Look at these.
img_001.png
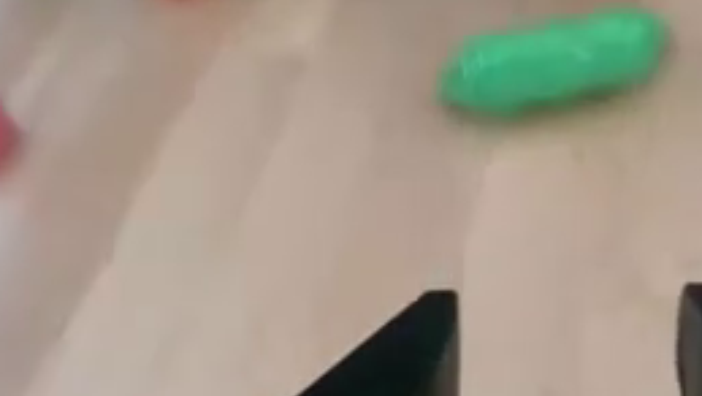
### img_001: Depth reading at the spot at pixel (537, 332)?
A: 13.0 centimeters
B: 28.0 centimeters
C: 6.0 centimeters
B

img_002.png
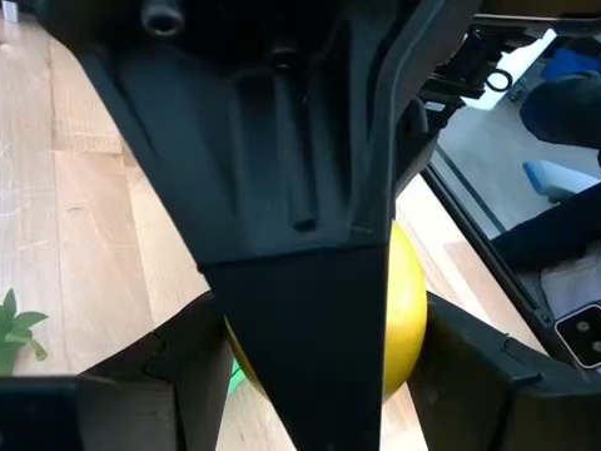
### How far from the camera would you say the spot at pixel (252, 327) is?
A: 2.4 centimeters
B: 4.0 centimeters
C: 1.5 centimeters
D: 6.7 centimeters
D

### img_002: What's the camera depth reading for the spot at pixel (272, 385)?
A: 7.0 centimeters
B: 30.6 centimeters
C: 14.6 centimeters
A

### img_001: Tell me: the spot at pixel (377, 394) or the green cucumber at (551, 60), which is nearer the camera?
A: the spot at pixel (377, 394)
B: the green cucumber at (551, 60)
A

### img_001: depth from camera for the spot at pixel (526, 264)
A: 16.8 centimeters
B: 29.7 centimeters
B

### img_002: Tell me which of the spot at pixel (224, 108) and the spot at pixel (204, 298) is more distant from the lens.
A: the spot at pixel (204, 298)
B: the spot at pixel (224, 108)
A

